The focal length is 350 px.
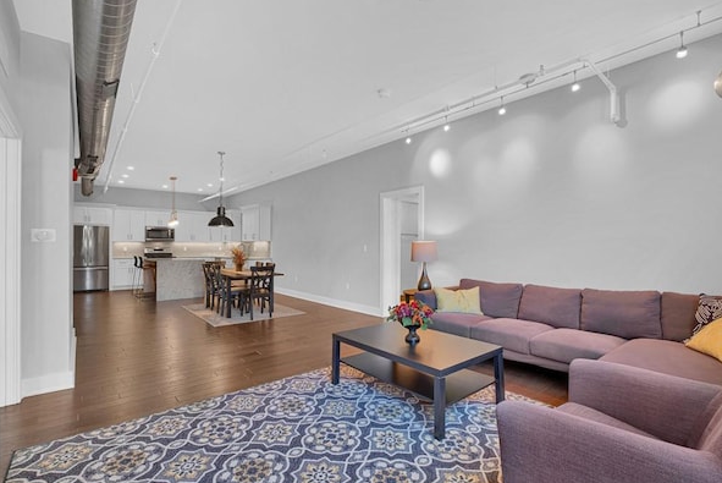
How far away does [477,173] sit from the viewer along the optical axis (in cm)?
484

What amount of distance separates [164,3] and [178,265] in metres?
6.68

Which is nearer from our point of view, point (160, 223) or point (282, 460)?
point (282, 460)

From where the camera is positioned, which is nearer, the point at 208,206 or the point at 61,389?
the point at 61,389

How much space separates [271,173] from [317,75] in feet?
16.8

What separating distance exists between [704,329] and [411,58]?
328 centimetres

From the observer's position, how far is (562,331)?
3283mm

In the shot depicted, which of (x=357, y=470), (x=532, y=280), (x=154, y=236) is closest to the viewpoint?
(x=357, y=470)

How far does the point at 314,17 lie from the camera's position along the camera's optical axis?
108 inches

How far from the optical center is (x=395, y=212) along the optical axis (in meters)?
6.33

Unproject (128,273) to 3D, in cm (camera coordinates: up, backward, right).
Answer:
(-90, -1008, -650)

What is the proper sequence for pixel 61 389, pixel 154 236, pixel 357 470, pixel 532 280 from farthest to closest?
pixel 154 236, pixel 532 280, pixel 61 389, pixel 357 470

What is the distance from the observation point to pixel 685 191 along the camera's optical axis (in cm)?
317

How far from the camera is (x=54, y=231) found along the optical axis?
3.13 meters

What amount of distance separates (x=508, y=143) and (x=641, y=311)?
95.2 inches

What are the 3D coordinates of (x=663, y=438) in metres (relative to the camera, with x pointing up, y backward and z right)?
(-0.87, -1.52, 1.34)

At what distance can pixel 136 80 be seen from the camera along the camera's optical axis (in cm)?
380

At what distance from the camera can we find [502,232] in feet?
14.9

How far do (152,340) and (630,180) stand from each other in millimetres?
5874

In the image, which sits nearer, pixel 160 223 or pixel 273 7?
pixel 273 7

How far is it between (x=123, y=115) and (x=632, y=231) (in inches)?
246

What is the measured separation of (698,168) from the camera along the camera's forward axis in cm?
310

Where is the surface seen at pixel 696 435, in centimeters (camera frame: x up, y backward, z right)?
(-81, -142, 139)
